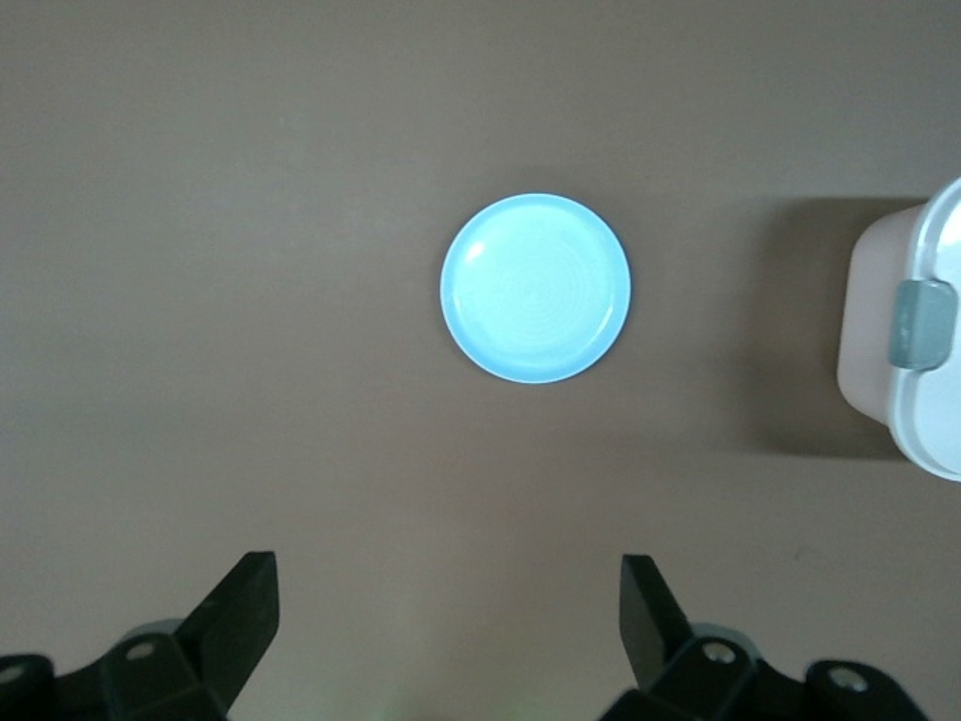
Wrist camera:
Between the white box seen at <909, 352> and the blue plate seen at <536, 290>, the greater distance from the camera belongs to the blue plate.
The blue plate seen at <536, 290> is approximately 19 cm in width.
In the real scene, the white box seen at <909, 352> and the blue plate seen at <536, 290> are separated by 31 cm, point to point.
